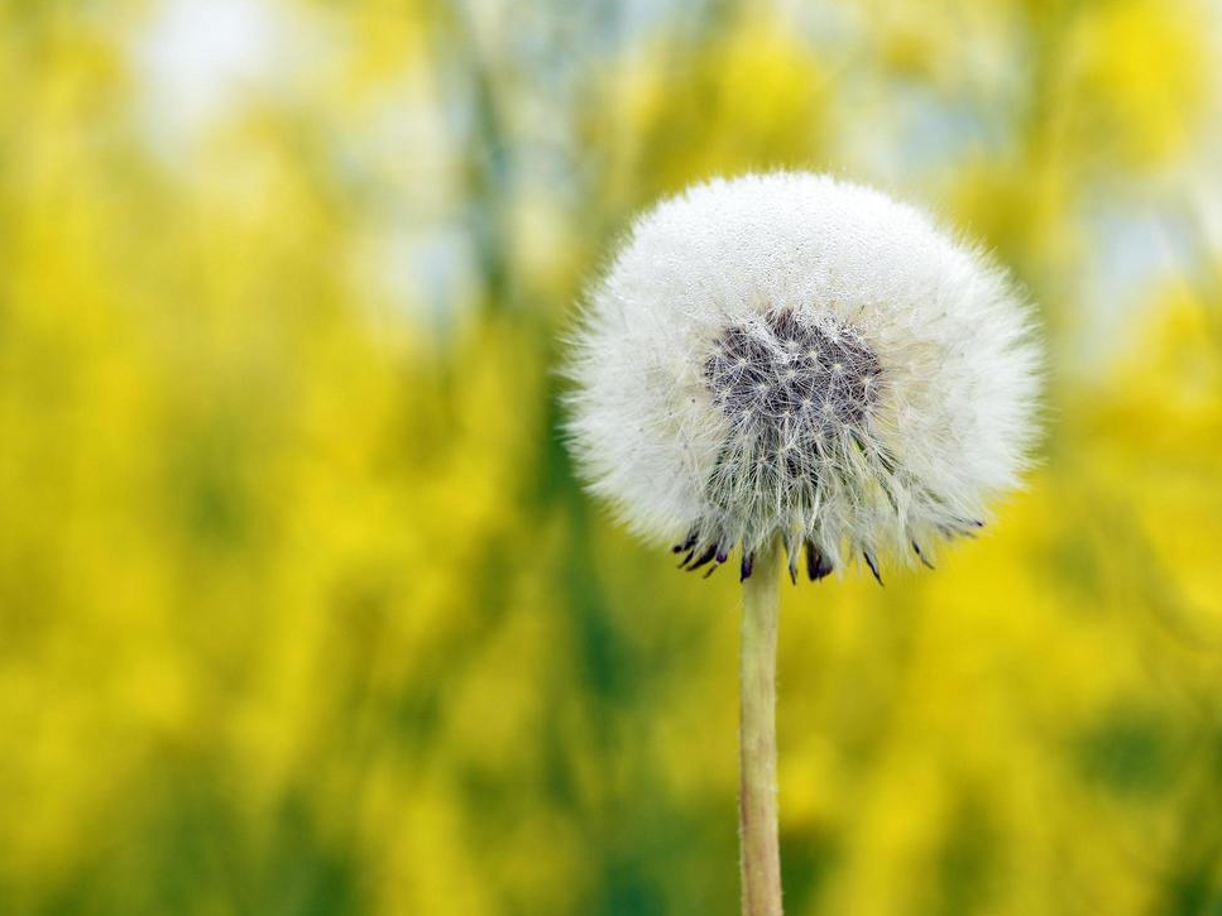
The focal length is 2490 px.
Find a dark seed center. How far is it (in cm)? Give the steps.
Location: (792, 374)
Opposite edges: (705, 365), (882, 382)
Size in pixels = sqrt((882 - 705)^2 + (382 - 365)^2) = 178 px
Physical size: about 1.7 cm
Distance = focal length * physical size / size in pixels = 2490 * 1.7 / 178 = 23.8 cm
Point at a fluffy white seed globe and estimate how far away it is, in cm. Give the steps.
Location: (800, 374)
Opposite edges: (574, 360), (1034, 393)
Size in pixels = sqrt((1034 - 574)^2 + (393 - 360)^2) = 461 px
Physical size: about 4.5 cm
Distance = focal length * physical size / size in pixels = 2490 * 4.5 / 461 = 24.3 cm
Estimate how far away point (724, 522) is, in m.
0.235
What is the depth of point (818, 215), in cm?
22.8
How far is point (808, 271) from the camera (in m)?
0.230
